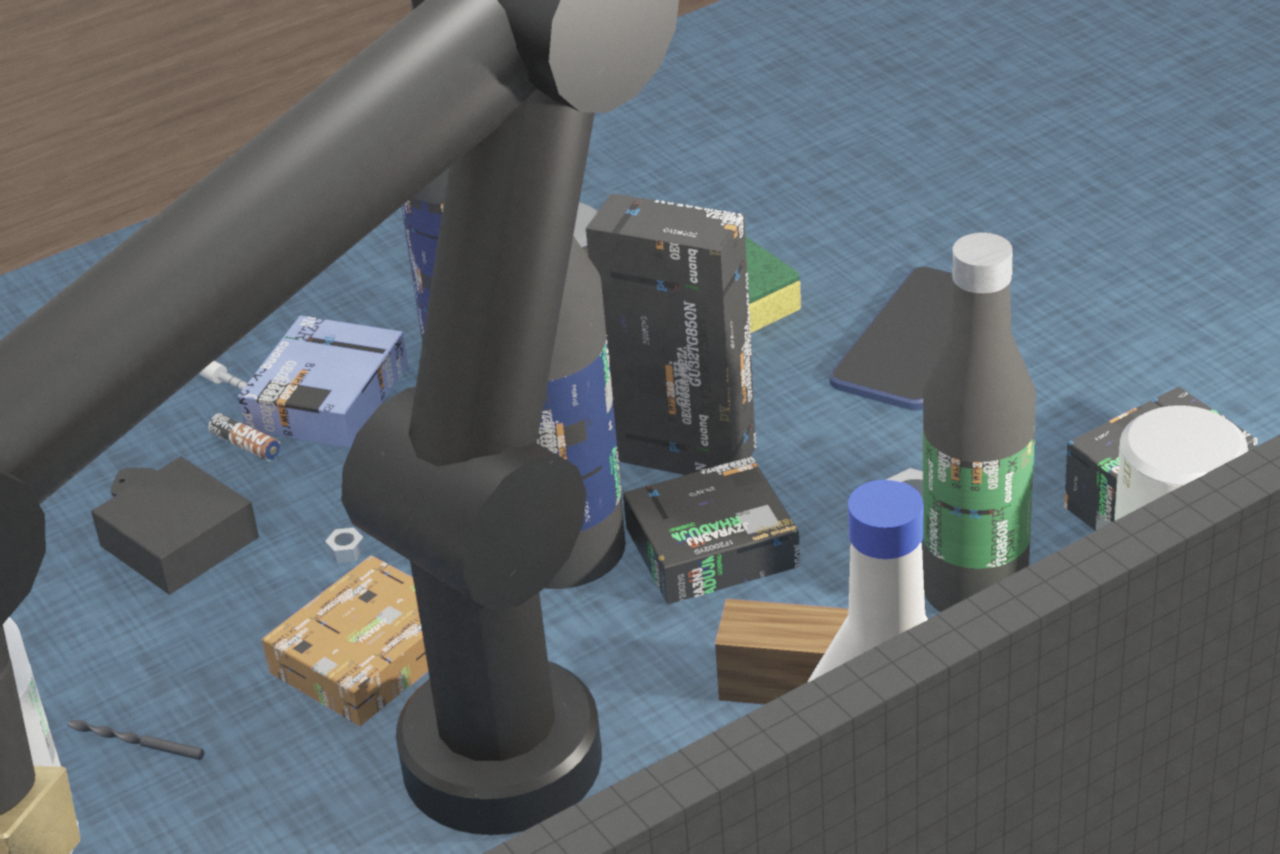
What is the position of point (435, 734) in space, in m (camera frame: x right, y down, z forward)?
(-0.107, 0.161, 1.278)

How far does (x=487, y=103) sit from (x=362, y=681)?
394 mm

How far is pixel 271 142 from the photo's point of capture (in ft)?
3.401

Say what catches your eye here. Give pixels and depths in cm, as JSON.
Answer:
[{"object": "phone", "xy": [900, 342], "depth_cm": 156.8}]

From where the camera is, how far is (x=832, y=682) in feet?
2.317

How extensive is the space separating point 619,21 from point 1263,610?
0.422m

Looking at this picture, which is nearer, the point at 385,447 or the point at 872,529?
the point at 872,529

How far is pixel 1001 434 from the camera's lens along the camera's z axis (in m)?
1.288

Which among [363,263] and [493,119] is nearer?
[493,119]

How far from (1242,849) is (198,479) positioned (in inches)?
30.85

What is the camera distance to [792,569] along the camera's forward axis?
1414 millimetres

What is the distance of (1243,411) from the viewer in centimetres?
150.1

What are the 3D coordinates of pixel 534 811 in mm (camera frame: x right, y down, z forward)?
(-54, 198, 1256)

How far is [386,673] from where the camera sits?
1.336 meters

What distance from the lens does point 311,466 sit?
1.522 m

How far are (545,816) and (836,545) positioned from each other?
0.268m

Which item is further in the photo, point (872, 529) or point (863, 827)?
point (872, 529)

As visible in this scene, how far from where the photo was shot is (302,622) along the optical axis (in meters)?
1.366
